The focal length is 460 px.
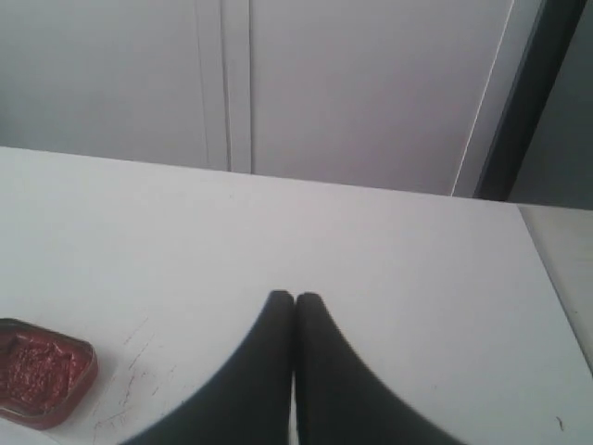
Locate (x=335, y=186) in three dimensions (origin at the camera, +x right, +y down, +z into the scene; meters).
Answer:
(0.061, -0.024, 0.690)

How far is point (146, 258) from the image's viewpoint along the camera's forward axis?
0.56 metres

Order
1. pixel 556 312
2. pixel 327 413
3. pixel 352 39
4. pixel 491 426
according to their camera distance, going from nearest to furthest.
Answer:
pixel 327 413
pixel 491 426
pixel 556 312
pixel 352 39

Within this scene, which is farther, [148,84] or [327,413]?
[148,84]

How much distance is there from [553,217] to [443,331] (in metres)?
0.28

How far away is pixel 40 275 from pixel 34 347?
110 mm

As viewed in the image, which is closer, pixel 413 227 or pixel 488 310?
pixel 488 310

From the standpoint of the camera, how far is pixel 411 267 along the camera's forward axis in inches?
22.06

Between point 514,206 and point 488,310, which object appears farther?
point 514,206

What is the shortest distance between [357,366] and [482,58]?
85.3 cm

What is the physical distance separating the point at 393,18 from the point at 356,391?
0.83m

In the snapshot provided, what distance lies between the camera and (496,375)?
0.45m

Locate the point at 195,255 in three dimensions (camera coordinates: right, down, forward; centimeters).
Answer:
(-12.5, 6.6, 56.9)

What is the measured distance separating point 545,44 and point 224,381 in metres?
0.86

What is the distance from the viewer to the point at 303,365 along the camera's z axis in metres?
0.08

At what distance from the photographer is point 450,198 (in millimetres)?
669

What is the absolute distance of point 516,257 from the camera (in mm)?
577

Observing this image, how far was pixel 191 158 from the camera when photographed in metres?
1.05

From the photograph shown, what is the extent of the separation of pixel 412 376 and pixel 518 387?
10.0 centimetres

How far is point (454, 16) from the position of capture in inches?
30.89

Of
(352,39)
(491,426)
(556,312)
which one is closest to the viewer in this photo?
(491,426)

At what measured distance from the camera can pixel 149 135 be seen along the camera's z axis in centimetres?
103.1

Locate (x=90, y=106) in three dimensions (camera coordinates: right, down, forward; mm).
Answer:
(-452, -213, 1015)
